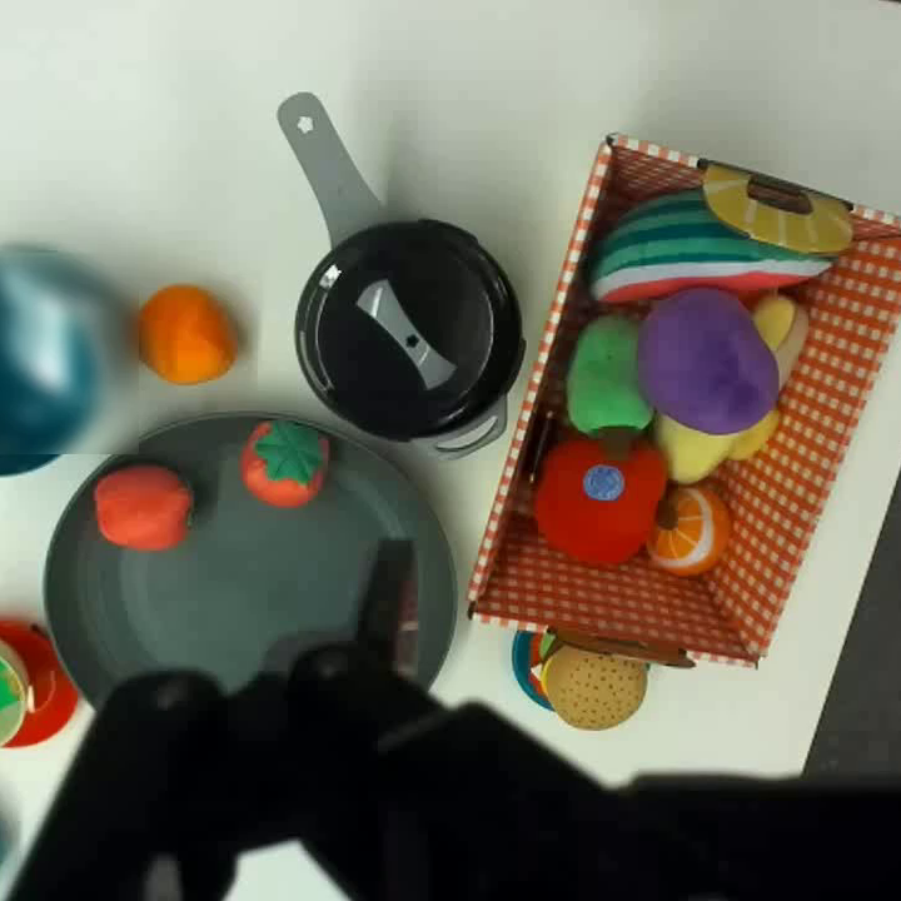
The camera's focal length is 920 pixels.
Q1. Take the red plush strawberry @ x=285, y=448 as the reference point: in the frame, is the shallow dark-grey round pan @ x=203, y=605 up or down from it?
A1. down

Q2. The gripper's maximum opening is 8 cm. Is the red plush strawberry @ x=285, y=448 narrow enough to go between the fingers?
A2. yes

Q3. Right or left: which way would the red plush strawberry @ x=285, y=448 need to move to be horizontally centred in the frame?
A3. right

